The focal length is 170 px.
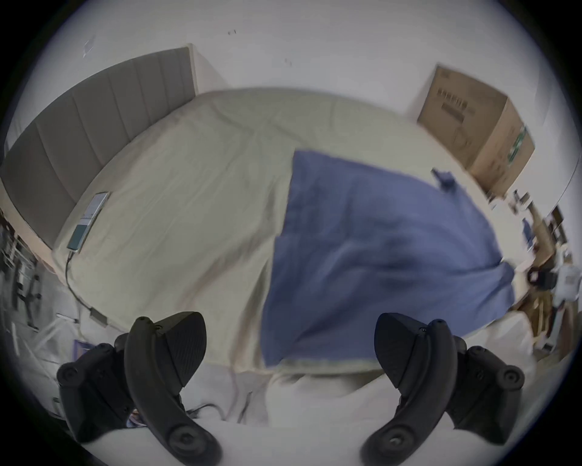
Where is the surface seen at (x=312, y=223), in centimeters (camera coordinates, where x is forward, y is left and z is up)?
(23.9, -2.9, 1.5)

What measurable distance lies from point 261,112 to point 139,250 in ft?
1.77

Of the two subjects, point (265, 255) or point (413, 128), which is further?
point (413, 128)

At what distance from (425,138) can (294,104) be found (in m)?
0.68

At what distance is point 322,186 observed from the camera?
0.29 metres

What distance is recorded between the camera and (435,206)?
0.30 m

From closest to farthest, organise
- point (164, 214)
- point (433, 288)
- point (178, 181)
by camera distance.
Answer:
point (433, 288), point (164, 214), point (178, 181)

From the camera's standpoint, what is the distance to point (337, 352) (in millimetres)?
151

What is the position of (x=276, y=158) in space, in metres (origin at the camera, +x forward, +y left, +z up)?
(0.324, 0.030, 0.151)

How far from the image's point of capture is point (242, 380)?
127 mm

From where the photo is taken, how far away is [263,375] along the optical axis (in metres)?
0.13

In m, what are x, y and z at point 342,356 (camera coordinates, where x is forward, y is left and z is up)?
(0.149, -0.055, -0.131)

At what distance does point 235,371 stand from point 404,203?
378 mm

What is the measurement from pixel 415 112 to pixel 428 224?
3.762 ft

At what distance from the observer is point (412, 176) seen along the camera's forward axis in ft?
1.17

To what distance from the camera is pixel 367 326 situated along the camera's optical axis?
0.17 meters

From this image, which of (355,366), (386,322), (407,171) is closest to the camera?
(386,322)

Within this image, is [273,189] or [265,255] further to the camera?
[273,189]

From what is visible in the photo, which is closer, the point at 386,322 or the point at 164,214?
the point at 386,322

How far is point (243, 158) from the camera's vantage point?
319 millimetres

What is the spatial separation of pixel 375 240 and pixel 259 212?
17.4 centimetres

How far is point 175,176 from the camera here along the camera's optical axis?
283mm

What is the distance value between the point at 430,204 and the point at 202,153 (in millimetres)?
529
